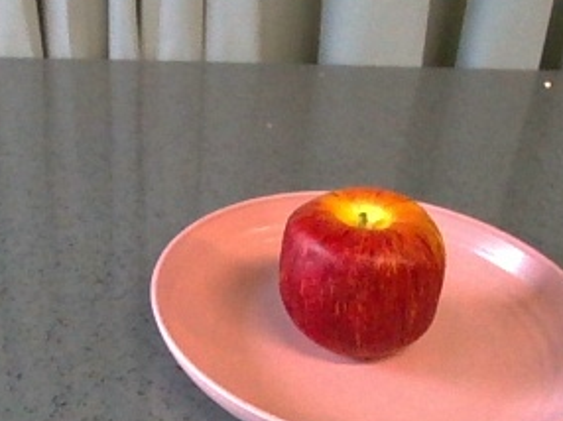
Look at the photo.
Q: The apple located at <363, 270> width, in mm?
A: Maybe 66mm.
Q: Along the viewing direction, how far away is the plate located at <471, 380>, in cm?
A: The depth is 32.9cm.
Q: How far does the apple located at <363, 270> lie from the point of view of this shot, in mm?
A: The depth is 303mm.
